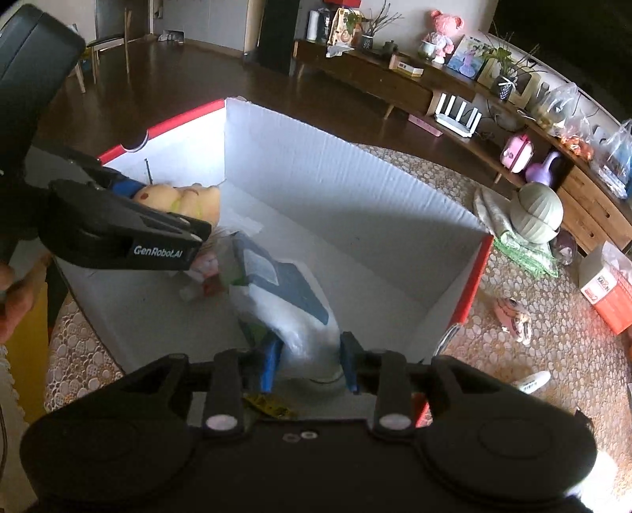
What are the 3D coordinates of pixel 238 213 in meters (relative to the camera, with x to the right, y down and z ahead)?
(-0.076, -0.061, 0.306)

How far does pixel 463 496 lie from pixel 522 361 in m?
0.299

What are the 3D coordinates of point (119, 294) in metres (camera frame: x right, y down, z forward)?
(-0.173, 0.023, 0.227)

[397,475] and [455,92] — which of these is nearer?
[397,475]

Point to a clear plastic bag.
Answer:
(292, 316)

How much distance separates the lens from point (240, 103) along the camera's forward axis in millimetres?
252

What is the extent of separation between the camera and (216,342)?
0.723 ft

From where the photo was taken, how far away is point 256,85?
181.9 centimetres

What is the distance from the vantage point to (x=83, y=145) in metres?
1.254

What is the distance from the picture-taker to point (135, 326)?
21.4cm

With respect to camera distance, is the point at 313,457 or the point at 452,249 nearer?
the point at 313,457

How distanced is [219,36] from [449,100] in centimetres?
246.4

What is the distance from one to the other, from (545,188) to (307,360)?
41.8 centimetres

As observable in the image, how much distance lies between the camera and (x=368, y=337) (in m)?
0.240

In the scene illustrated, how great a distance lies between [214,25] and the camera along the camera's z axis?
2.206m

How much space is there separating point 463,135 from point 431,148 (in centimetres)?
22.1

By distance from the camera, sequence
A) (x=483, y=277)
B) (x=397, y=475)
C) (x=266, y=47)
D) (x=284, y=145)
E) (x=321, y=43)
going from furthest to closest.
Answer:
(x=266, y=47)
(x=321, y=43)
(x=483, y=277)
(x=284, y=145)
(x=397, y=475)

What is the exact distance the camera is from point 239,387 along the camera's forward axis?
0.072 meters
